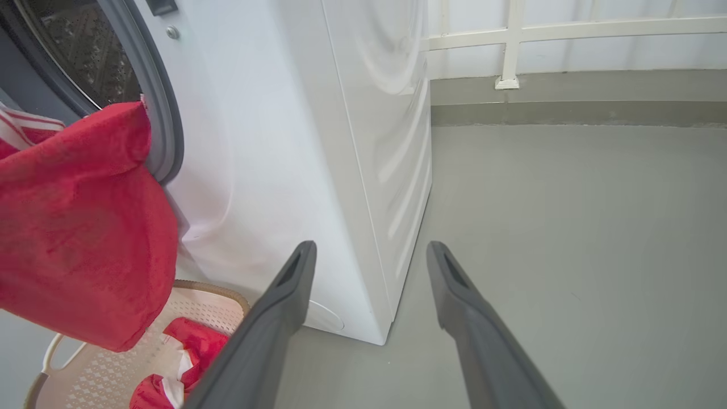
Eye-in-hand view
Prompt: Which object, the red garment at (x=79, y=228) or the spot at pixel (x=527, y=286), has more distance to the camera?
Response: The spot at pixel (x=527, y=286) is the more distant one.

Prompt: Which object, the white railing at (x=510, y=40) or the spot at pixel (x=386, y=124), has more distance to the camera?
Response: The white railing at (x=510, y=40) is the more distant one.

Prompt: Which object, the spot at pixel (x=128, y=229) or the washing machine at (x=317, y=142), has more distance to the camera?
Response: The spot at pixel (x=128, y=229) is the more distant one.

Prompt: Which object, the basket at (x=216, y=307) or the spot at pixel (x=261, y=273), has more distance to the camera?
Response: The basket at (x=216, y=307) is the more distant one.

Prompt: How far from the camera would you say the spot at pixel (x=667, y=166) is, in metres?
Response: 0.567 m from the camera.

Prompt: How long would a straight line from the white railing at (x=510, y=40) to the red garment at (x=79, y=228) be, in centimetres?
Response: About 93.1 cm.

